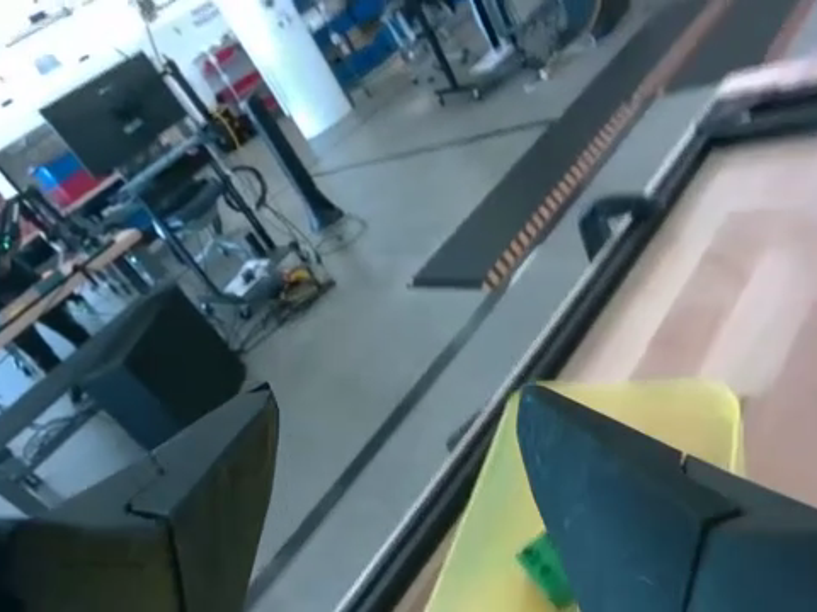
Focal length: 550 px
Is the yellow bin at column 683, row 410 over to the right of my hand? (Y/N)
Y
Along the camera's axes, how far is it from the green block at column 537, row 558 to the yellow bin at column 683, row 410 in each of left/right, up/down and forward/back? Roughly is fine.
right: 0.08 m, up: 0.09 m and back: 0.01 m
